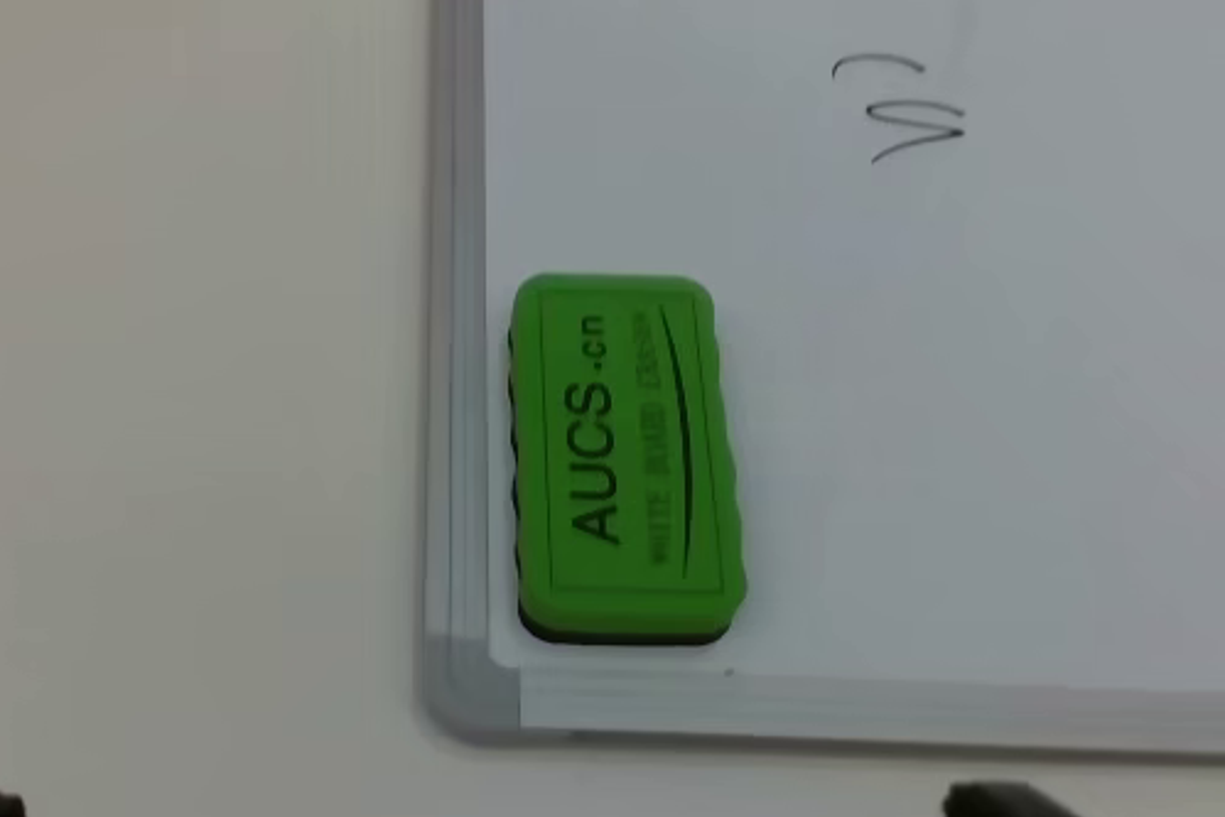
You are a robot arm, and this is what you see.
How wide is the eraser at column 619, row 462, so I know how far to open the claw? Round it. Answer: Somewhere near 6 cm.
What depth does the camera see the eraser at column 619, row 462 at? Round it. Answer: Somewhere near 40 cm.
